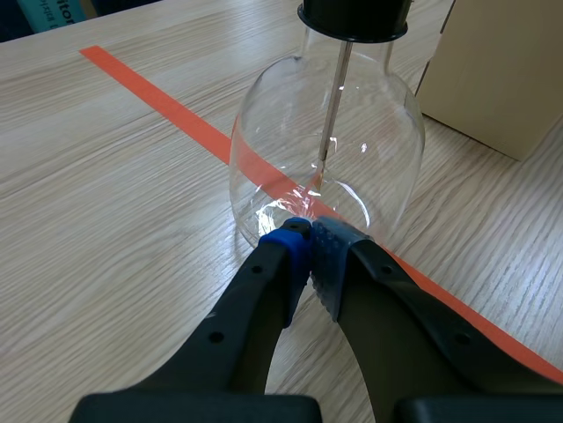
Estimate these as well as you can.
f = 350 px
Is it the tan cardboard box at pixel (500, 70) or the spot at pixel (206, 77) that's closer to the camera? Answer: The tan cardboard box at pixel (500, 70)
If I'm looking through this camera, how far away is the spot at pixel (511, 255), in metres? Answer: ~0.205 metres
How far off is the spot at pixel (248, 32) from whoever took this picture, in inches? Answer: ~14.7 inches
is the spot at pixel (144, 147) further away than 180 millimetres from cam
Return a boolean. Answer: True
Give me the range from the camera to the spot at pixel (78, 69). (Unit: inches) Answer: ~12.2 inches
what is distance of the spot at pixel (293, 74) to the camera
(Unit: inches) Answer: ~5.3 inches
